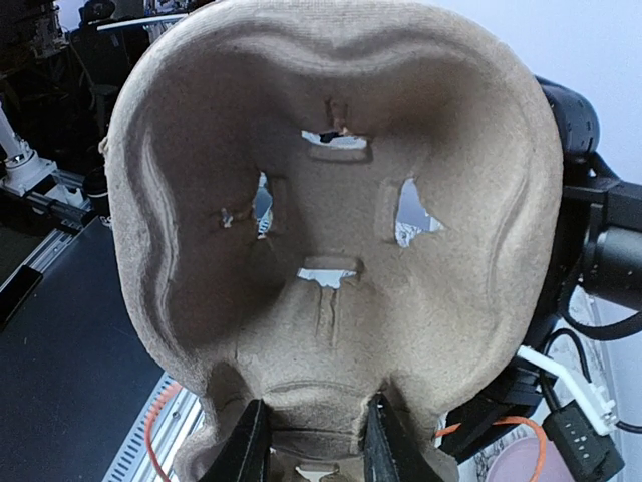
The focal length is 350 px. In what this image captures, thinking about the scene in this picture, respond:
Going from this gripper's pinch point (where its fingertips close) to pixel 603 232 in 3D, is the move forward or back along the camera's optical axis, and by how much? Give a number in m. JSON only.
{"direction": "forward", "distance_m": 0.049}

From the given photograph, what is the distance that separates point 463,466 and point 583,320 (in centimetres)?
48.1

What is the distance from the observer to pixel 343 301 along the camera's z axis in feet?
0.357

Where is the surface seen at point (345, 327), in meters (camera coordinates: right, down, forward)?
(0.010, 0.027, 0.102)

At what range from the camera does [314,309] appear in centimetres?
10.6

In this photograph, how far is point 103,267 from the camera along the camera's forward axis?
1.979 ft

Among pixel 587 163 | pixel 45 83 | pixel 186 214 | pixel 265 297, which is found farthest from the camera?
pixel 45 83

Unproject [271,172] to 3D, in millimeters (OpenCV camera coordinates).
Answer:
(-13, -20, 104)

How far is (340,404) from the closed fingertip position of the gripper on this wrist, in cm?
1.3

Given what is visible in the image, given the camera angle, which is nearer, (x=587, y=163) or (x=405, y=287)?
(x=405, y=287)

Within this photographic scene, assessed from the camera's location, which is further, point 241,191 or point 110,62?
point 110,62

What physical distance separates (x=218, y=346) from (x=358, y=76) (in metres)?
0.076

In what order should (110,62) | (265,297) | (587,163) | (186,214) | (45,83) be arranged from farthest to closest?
(45,83), (110,62), (587,163), (265,297), (186,214)

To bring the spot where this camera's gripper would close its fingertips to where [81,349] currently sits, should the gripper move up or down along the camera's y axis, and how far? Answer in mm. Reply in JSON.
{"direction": "down", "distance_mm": 136}

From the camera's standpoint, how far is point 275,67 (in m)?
0.064

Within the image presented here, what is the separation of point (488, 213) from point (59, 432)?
59.4 centimetres

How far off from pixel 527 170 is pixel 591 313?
0.872m

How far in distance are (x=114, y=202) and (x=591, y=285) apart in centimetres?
22.5

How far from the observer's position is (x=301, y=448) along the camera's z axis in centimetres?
8.9

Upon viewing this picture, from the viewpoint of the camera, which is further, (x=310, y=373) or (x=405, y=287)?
(x=405, y=287)

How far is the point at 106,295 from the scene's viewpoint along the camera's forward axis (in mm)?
558

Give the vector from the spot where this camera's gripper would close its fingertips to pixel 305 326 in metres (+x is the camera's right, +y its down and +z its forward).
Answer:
(-0.003, -0.025, 0.008)

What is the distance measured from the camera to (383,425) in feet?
0.248

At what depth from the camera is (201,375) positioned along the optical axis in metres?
0.084

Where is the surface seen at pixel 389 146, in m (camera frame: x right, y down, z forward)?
(0.023, -0.027, 0.097)

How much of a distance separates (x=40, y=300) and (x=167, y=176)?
2.243 feet

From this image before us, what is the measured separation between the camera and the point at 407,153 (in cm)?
9.8
